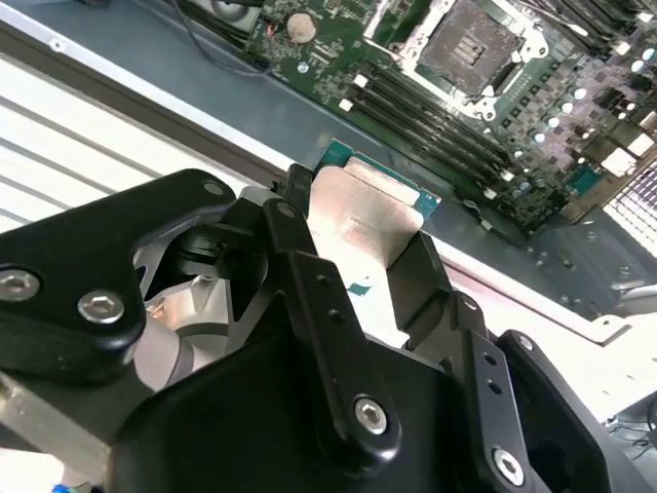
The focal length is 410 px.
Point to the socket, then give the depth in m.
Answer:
(466, 40), 0.294 m

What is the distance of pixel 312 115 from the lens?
0.30 metres

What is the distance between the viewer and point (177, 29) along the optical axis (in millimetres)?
279

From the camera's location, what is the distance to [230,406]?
0.06 m

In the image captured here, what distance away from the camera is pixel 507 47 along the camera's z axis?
29.6 cm

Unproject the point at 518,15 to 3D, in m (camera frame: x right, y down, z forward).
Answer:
(0.136, -0.162, 0.285)

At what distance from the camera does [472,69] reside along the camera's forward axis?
305 mm

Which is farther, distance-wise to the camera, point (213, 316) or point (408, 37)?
point (213, 316)

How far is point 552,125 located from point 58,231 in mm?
352

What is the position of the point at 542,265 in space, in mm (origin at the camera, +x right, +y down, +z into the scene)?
(171, 17, 322)

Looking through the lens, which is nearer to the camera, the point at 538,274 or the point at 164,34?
the point at 164,34

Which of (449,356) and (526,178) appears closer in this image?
(449,356)

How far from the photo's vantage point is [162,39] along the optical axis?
250 millimetres

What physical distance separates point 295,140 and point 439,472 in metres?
0.20

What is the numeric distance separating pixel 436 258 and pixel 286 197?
5.5cm

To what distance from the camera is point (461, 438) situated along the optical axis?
0.07m

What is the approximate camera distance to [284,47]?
11.83 inches

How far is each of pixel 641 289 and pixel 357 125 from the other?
227 millimetres
